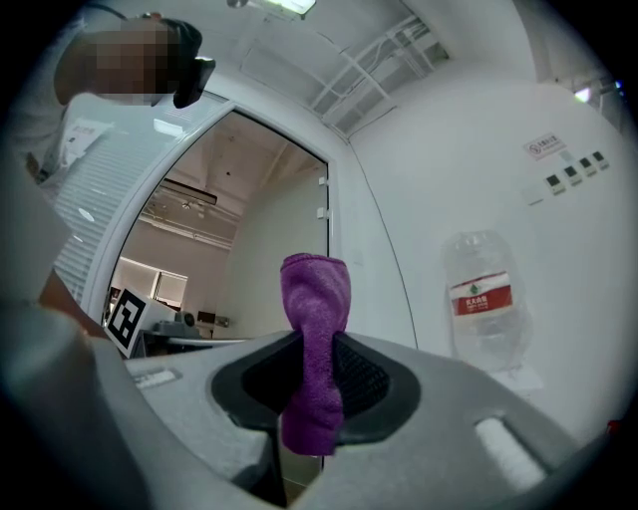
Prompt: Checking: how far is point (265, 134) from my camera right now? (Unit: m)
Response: 1.990 metres

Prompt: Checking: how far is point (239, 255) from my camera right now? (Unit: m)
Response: 1.158 metres

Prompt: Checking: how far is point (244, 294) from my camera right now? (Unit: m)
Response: 0.967 metres

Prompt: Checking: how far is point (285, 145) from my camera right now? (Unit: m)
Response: 2.051 metres

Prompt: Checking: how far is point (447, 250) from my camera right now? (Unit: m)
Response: 0.437 metres

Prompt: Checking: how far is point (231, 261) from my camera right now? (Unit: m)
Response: 1.168 metres

